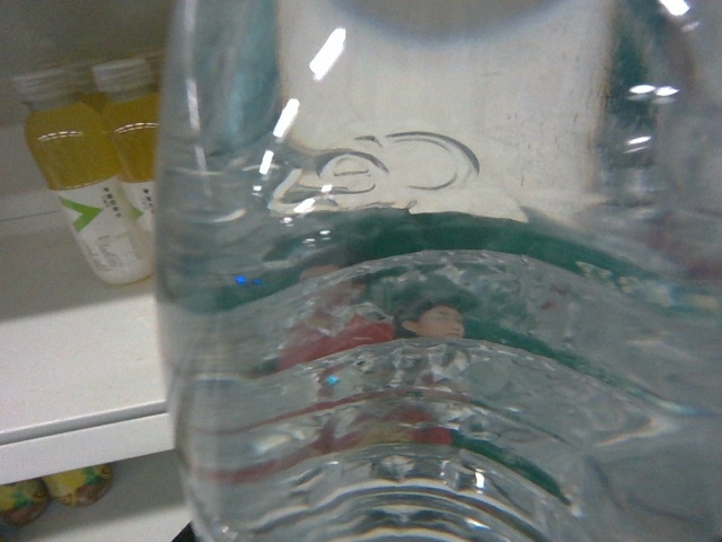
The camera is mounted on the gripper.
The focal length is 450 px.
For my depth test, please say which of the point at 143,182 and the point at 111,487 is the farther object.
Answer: The point at 111,487
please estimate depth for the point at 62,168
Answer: 37.3 cm
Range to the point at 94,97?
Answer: 37.4 cm
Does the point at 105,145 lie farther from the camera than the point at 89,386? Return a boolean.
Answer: True
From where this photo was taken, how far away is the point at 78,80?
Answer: 37.0 cm
